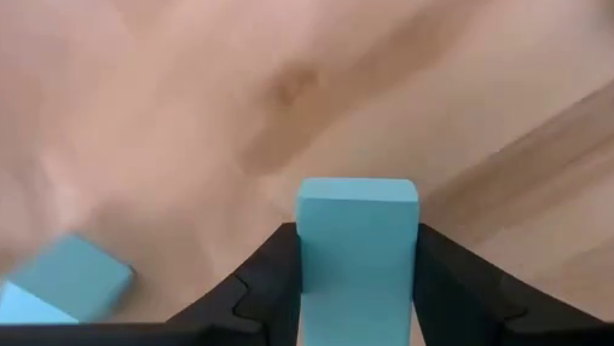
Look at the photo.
Distance from the spot at (173, 190) to the light blue block at (355, 244) (mm)?
77

Distance from the spot at (171, 247) to the spot at (490, 242) (mm)?
116

Distance from the spot at (557, 92) to the spot at (562, 192) (mm)?
32

Distance from the spot at (270, 195) to the spot at (478, 215) (mm)?
70

Guess how far the spot at (171, 247) is from the lens. [mm]
150

Tell me the distance from the camera to the light blue block at (355, 244). [mm]
93

